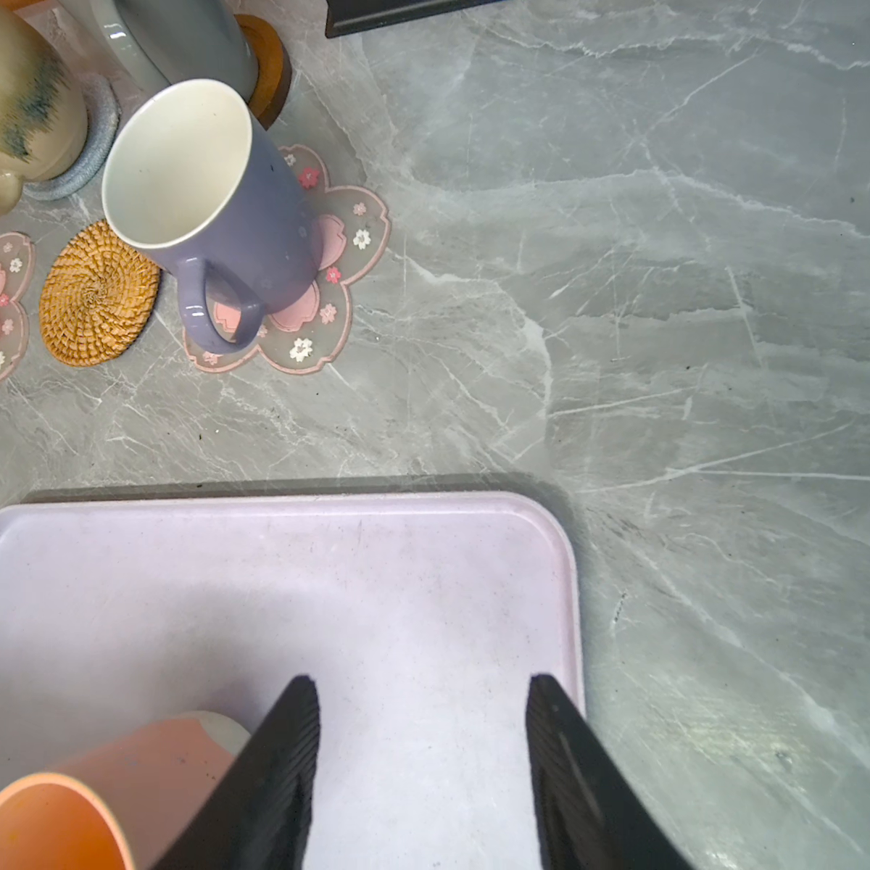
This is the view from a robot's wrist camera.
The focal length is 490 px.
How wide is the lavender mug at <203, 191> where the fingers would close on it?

0.080m

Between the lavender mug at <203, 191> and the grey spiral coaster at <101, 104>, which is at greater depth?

the grey spiral coaster

